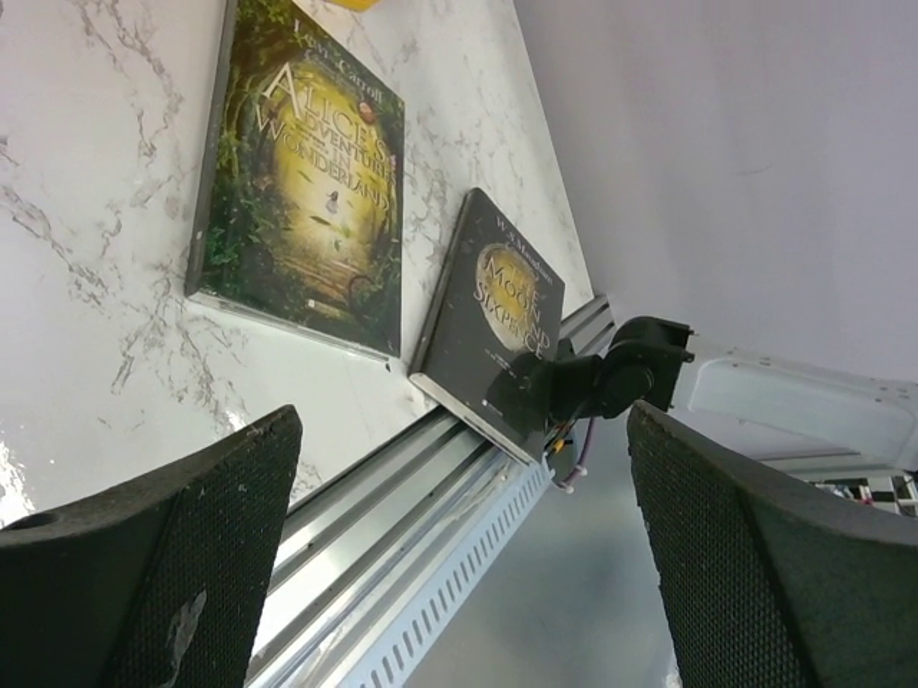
Is the fingertip distance to the book @ (297, 221) shorter than 10 centimetres? Return a boolean.
false
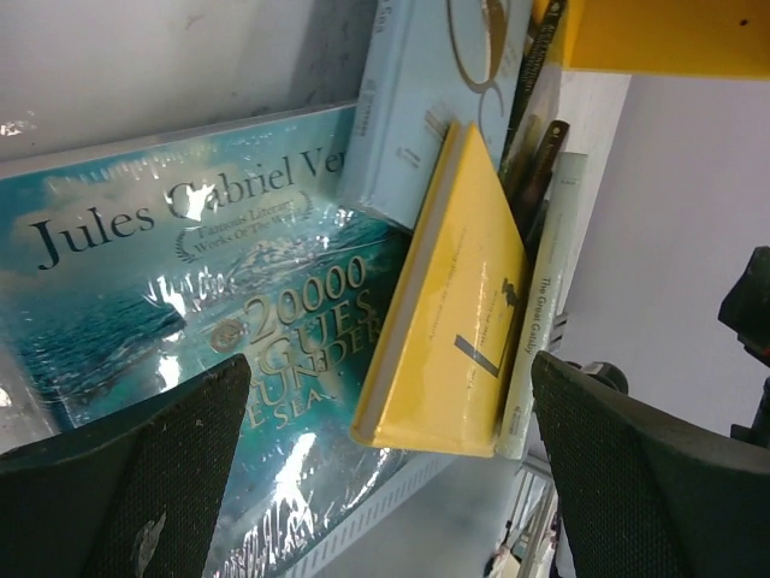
Is the fingertip distance to the book @ (437, 378) shorter than 10 centimetres? Return a boolean.
true
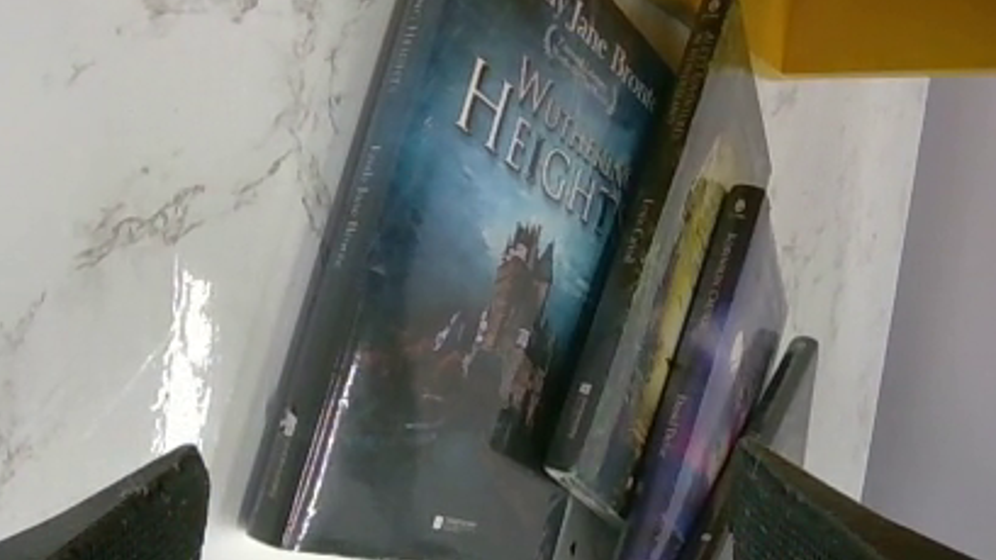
Is the fingertip distance to the book @ (515, 105) shorter than 10 centimetres? Return a boolean.
false
